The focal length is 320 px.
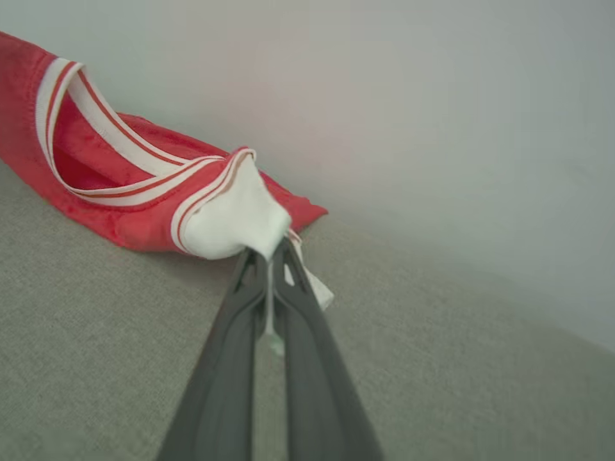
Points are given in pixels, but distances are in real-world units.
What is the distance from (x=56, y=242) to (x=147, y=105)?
433mm

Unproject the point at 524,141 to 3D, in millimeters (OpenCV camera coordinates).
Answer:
(238, -98, 368)

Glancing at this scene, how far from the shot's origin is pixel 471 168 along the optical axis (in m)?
0.407

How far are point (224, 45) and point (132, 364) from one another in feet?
1.412

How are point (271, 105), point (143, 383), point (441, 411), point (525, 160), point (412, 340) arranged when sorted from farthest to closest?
point (271, 105) → point (525, 160) → point (412, 340) → point (441, 411) → point (143, 383)

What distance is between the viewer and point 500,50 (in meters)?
0.328

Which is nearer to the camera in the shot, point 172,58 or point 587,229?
point 587,229

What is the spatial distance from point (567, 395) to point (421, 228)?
0.902 feet

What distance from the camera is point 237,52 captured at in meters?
0.428

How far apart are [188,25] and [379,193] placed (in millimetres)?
374

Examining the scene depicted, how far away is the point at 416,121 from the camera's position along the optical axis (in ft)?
1.305

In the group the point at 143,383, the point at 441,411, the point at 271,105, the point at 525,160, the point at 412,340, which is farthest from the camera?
the point at 271,105

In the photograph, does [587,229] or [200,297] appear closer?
[200,297]

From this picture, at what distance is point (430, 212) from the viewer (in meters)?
0.464

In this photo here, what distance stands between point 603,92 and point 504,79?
0.286ft

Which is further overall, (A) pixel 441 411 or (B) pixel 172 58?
(B) pixel 172 58

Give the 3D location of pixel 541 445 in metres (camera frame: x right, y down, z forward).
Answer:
(0.145, 0.134, 0.204)

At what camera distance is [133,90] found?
0.542 metres

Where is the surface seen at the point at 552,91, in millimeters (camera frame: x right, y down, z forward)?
(245, -139, 333)

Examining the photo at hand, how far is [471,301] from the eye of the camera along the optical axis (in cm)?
28.3

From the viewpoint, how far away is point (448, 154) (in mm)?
407

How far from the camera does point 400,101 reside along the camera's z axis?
1.284ft

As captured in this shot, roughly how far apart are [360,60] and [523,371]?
34.9 cm
